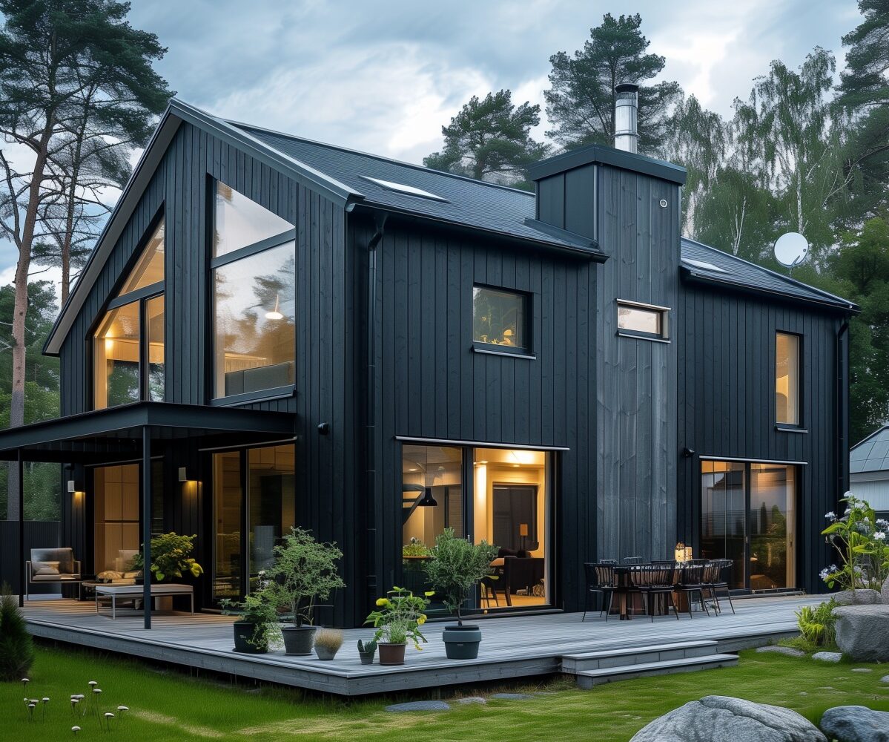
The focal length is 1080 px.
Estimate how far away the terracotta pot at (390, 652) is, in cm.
791.8
